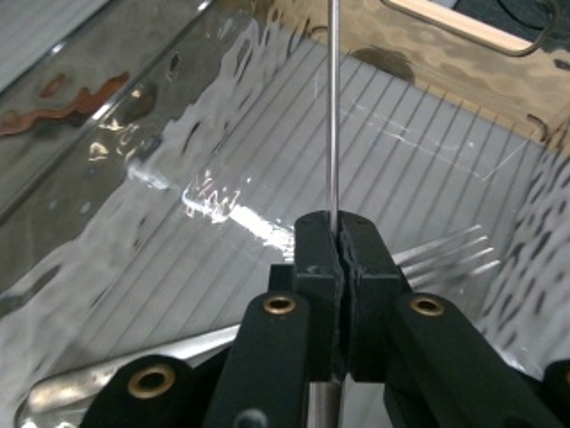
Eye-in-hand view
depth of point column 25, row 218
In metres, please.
0.115 m
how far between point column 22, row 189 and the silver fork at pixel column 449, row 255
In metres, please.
0.168 m
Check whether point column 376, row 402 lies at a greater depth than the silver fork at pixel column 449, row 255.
no
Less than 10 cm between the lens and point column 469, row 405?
yes
